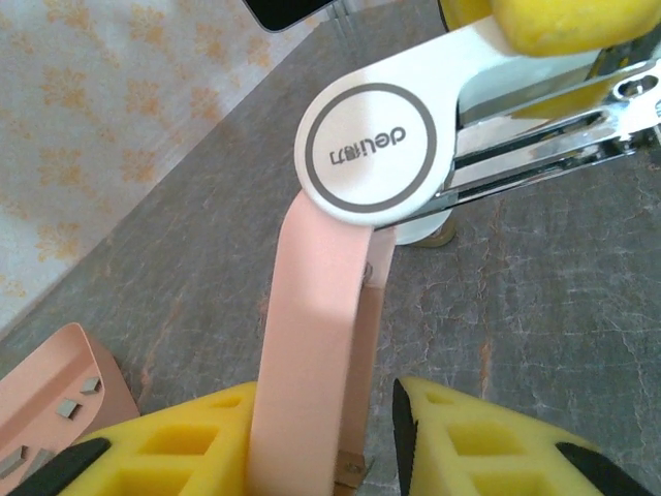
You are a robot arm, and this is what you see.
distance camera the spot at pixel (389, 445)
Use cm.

Estimated at 20.9 cm.

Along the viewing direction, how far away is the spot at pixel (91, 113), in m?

0.513 m or so.

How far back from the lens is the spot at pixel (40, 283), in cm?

Around 50.0 cm.

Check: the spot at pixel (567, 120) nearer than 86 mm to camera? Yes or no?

Yes.

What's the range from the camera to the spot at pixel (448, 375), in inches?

It's roughly 8.6 in from the lens.

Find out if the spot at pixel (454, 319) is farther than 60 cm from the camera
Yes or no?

No.

